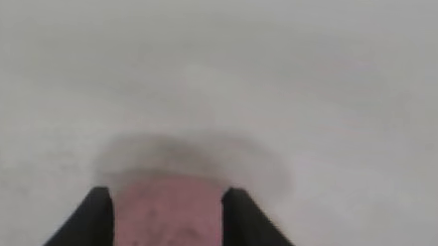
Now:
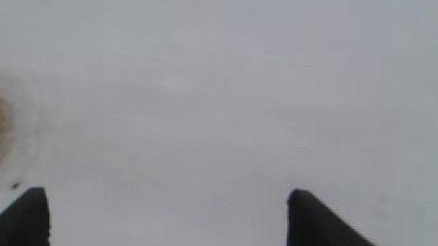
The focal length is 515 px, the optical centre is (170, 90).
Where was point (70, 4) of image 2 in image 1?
out of view
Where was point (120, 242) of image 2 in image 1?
out of view
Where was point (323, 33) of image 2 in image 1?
out of view
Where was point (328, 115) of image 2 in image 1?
[408, 156]
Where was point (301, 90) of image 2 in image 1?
[357, 101]
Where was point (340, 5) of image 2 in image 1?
out of view
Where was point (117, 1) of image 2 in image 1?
out of view
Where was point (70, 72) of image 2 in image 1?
out of view
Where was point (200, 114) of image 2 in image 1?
[175, 157]
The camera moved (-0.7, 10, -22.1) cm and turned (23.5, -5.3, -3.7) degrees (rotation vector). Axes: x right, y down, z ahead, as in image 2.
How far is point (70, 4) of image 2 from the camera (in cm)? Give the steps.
In image 1: out of view, so can't triangulate
Estimated depth ~ 51.4 cm
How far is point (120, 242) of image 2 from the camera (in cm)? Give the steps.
In image 1: out of view, so can't triangulate
Estimated depth ~ 36.4 cm
